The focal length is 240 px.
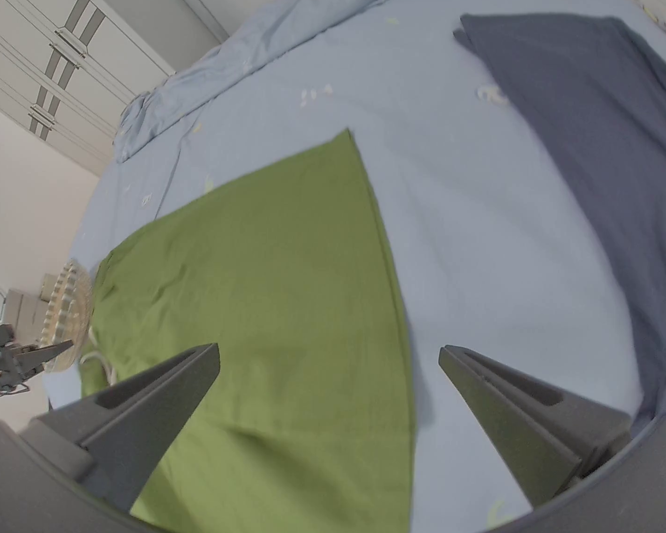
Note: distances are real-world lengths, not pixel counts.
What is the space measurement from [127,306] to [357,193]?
0.34 meters

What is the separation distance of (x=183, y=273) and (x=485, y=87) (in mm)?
380

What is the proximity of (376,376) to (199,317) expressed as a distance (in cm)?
17.5

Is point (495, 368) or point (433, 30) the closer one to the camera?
point (495, 368)

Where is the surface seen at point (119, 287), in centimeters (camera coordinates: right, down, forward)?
(-32.9, 4.4, 29.9)

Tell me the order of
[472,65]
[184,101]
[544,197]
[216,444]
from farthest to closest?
1. [184,101]
2. [472,65]
3. [216,444]
4. [544,197]

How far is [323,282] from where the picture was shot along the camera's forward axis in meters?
0.18

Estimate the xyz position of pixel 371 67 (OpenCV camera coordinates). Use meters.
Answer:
(0.054, -0.256, 0.251)

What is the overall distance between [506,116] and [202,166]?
0.41 m

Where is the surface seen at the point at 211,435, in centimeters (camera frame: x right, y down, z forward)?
(-9.6, 14.0, 16.5)

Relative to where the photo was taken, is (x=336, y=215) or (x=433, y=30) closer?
(x=336, y=215)

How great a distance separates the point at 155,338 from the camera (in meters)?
0.23

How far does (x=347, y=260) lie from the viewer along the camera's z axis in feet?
0.60

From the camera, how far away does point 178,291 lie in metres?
0.24

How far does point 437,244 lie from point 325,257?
8.4 centimetres

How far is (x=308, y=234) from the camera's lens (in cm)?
20.3

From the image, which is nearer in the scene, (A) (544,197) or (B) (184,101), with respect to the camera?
(A) (544,197)

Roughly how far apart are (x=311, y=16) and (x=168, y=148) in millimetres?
440

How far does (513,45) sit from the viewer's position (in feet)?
0.53

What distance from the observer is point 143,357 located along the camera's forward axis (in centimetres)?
22.2

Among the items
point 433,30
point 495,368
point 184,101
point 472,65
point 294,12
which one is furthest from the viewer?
point 184,101

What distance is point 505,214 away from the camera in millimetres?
147

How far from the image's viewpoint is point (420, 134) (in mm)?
193
